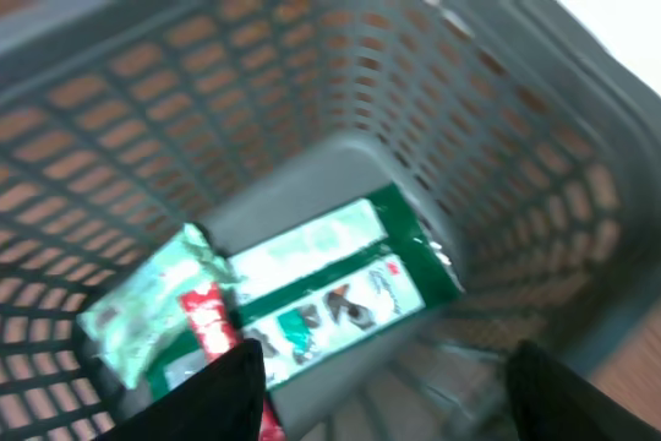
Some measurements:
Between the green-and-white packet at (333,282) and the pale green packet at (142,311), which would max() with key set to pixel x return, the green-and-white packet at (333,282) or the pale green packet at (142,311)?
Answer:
the green-and-white packet
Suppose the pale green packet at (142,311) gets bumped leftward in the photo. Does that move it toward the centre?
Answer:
no
